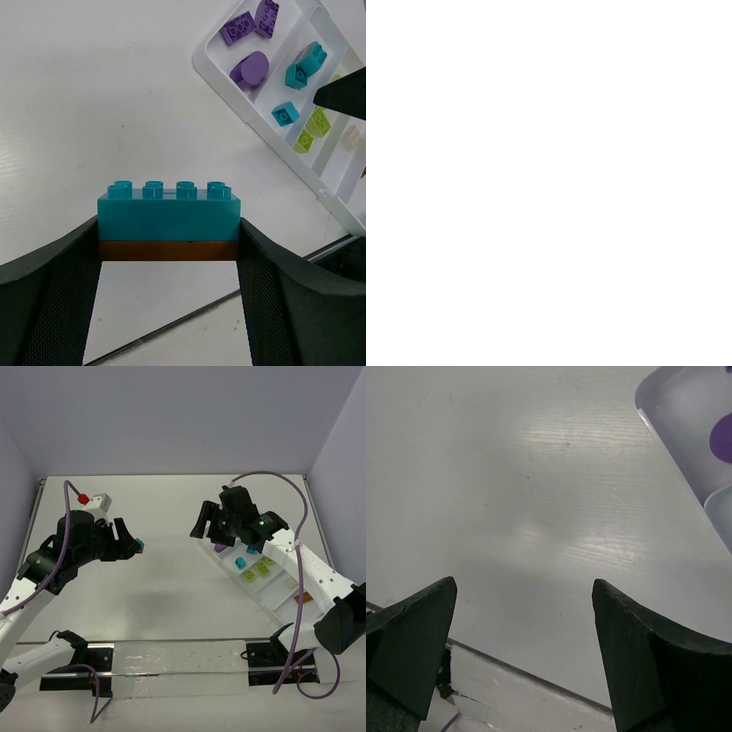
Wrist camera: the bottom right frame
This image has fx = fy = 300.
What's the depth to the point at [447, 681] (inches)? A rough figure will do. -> 21
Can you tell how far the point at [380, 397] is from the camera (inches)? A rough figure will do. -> 18
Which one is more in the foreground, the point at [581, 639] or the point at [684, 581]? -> point at [684, 581]
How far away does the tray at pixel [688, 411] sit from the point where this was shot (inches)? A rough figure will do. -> 11
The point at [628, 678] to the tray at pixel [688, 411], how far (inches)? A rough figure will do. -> 10
